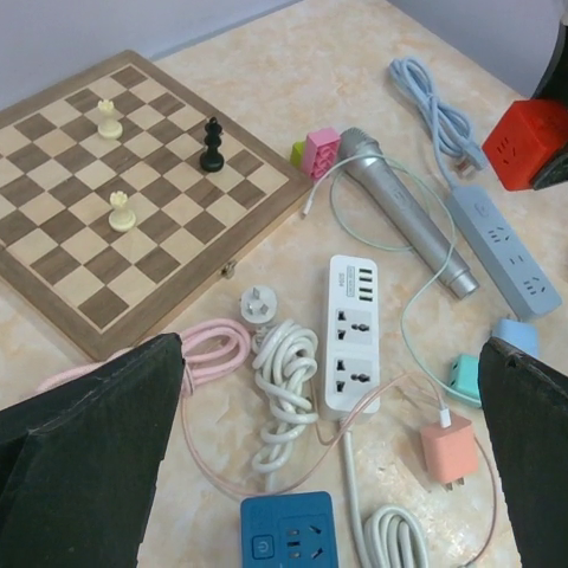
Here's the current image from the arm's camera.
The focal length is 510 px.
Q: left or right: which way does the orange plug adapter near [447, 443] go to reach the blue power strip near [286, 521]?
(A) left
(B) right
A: A
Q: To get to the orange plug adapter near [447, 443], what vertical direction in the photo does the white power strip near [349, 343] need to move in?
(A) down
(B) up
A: A
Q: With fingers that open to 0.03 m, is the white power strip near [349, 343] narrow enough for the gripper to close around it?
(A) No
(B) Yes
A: A
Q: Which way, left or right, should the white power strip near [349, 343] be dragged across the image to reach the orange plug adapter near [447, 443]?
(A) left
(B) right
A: B
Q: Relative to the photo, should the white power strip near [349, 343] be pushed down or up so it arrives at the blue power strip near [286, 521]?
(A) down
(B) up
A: A
